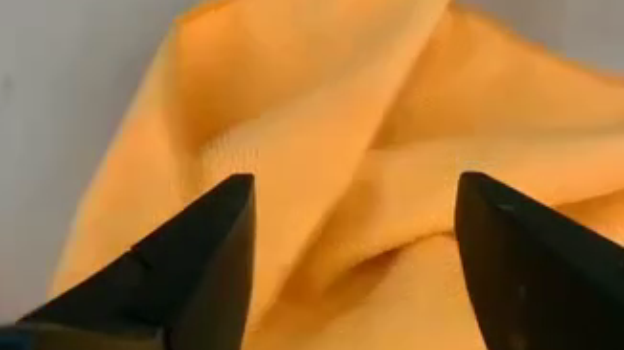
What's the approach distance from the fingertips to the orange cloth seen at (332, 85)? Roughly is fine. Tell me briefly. Around 11 cm forward.
